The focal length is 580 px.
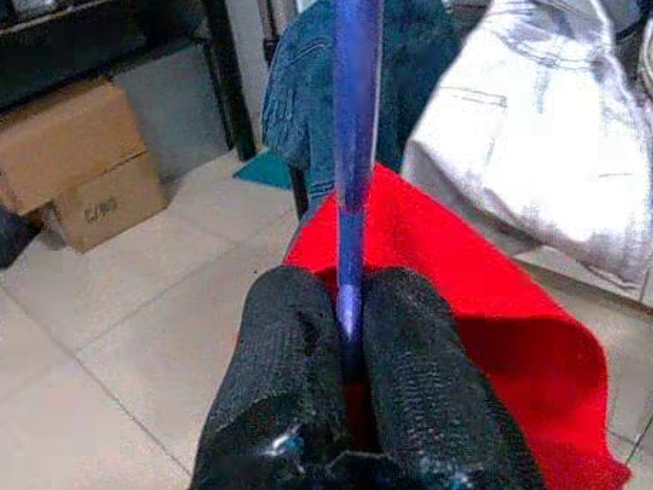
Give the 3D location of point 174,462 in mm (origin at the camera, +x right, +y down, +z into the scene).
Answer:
(-277, 393, 1032)

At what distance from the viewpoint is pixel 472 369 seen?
0.228ft

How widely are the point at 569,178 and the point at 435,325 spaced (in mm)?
405

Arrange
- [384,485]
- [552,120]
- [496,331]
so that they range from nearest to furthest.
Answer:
[384,485] < [496,331] < [552,120]

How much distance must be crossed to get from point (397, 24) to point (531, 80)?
0.600 feet

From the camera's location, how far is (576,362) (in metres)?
0.12

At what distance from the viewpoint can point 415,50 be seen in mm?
617

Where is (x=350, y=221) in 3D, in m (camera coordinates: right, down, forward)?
(0.003, -0.003, 0.082)

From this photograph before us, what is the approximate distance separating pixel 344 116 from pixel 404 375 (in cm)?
3.3

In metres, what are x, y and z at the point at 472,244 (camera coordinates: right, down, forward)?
(0.034, 0.000, 0.136)

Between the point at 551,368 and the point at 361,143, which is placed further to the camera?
the point at 551,368

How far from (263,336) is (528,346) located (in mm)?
65

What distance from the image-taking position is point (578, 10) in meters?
0.43

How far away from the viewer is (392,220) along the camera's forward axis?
0.445 feet

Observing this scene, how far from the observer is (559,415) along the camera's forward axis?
116mm

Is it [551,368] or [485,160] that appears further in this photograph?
[485,160]

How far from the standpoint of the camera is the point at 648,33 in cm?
42.5

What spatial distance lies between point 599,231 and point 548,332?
0.35 meters

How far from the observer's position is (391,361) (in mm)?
70

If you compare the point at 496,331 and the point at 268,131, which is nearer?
the point at 496,331

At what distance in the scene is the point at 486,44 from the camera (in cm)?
47.4

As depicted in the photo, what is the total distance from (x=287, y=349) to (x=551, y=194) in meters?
0.42

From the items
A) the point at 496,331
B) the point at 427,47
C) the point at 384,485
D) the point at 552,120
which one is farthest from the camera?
the point at 427,47
